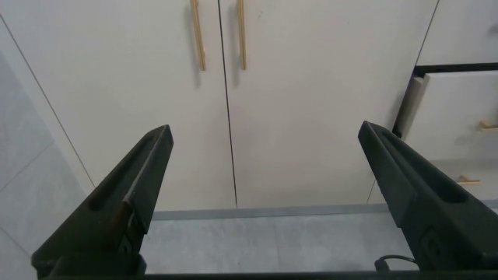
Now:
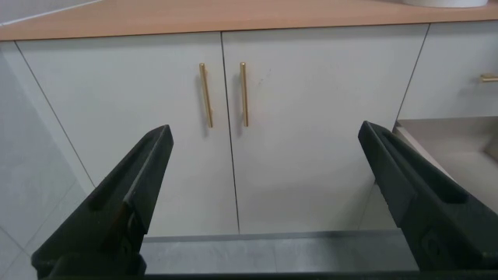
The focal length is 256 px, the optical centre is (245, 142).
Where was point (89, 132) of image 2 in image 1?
[66, 81]
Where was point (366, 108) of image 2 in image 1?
[380, 51]
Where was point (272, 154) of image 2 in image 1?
[273, 109]
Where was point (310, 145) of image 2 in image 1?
[315, 97]
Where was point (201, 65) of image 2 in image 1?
out of view
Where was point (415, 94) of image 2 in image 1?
[437, 33]
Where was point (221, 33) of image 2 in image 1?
out of view
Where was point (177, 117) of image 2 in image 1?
[165, 61]
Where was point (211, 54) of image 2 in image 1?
out of view
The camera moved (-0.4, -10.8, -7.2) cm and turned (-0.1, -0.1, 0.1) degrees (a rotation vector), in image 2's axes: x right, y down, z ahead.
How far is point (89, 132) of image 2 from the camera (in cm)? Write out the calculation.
Match in image 1: (66, 81)
Lens distortion: small
With the camera's turn undone = (66, 81) rotated by (0.1, 0.1, -0.1) degrees = (66, 81)
Disparity in y = 81 - 132 = -51 px
Pixels from centre = 81 - 142 = -61 px
Depth = (focal length * move down - pixels from centre * move ahead) / disparity = (256 * (-10.8) - (-61) * (-7.2)) / (-51) = (-2764.8 - 439.2) / (-51) = -3204 / (-51) = 62.8 cm
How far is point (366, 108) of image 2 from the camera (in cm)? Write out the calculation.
Match in image 1: (380, 51)
Lens distortion: small
With the camera's turn undone = (380, 51) rotated by (0.1, 0.1, -0.1) degrees = (380, 50)
Disparity in y = 50 - 108 = -58 px
Pixels from centre = 50 - 142 = -92 px
Depth = (focal length * move down - pixels from centre * move ahead) / disparity = (256 * (-10.8) - (-92) * (-7.2)) / (-58) = (-2764.8 - 662.4) / (-58) = -3427.2 / (-58) = 59.1 cm
